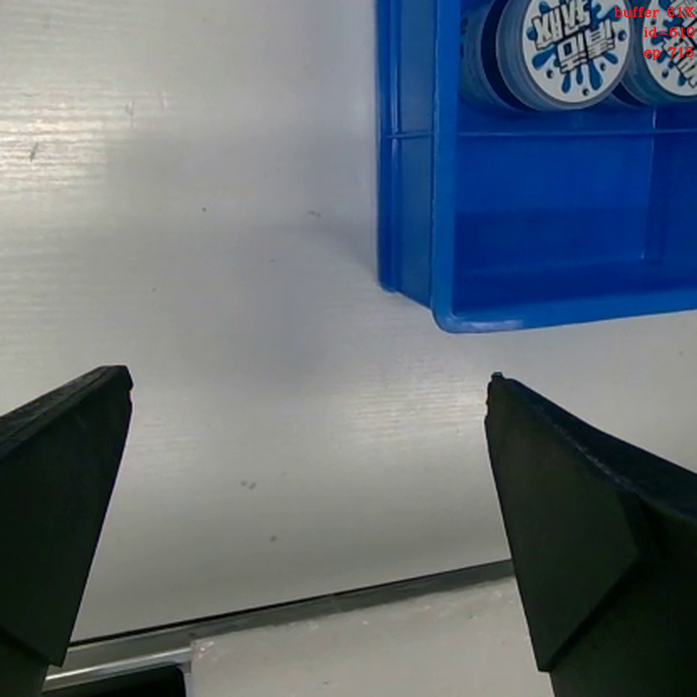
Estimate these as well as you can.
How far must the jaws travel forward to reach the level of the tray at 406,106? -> 19.7 cm
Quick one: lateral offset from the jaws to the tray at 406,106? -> right 4.1 cm
